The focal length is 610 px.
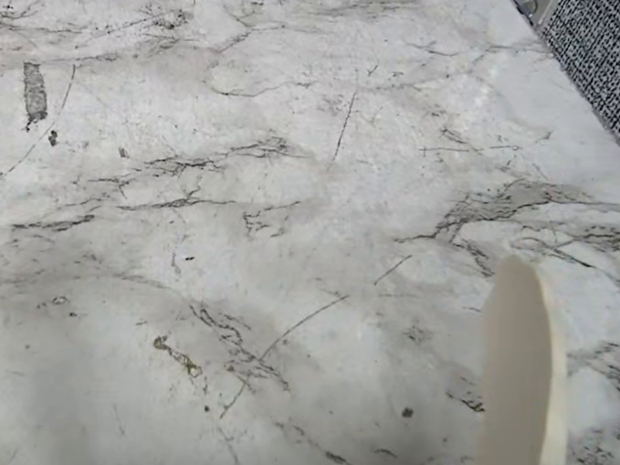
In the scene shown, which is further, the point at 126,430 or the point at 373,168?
the point at 373,168

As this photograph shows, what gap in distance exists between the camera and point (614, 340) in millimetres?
250

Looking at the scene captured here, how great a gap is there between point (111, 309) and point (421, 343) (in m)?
0.109

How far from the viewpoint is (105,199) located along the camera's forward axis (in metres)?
0.232

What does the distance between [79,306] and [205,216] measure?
62 mm

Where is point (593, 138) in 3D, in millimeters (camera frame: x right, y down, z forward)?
(137, -44, 334)

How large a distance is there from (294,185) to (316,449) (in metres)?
0.109

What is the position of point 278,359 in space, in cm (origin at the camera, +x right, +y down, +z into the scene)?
(-1.2, 4.0, 20.7)

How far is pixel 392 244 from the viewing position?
0.255m

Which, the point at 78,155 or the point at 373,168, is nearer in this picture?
the point at 78,155

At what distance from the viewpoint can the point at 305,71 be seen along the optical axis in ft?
1.042

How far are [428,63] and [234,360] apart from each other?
8.30 inches

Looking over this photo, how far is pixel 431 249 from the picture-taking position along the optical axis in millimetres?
258

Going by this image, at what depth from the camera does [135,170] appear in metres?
0.246

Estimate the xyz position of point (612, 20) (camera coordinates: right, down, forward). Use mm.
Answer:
(187, -127, 430)

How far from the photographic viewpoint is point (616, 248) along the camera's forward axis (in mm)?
284

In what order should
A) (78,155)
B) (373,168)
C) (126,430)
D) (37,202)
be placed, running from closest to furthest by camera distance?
1. (126,430)
2. (37,202)
3. (78,155)
4. (373,168)

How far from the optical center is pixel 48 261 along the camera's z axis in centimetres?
20.7

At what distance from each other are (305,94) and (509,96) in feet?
0.367

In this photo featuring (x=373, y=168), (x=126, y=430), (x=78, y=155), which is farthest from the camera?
(x=373, y=168)

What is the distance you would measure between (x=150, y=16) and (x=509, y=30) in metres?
0.213

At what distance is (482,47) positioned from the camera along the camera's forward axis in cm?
36.9
